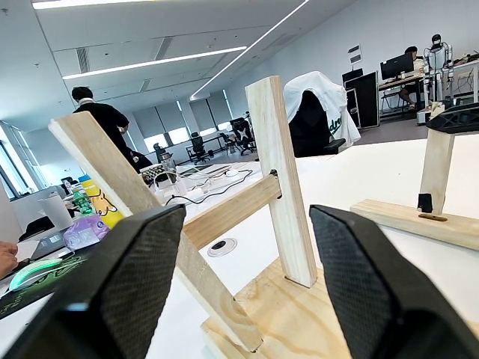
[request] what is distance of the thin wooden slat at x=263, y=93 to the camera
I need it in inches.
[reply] 8.5 in
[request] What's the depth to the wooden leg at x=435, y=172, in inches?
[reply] 11.0 in
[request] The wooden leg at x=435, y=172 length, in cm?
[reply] 10.3 cm
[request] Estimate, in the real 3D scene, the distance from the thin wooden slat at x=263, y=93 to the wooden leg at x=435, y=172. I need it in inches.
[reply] 9.2 in
